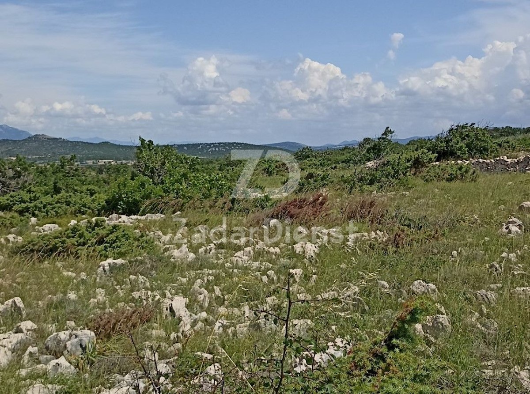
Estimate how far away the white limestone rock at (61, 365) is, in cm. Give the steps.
Edge pixels: (46, 369), (76, 369)
Physical span: about 20.2 cm
Span in the image = 76 - 46 = 30 px
Focal length: about 440 px
Distance from the camera = focal length * physical span / span in the image = 440 * 20.2 / 30 = 296.3 cm
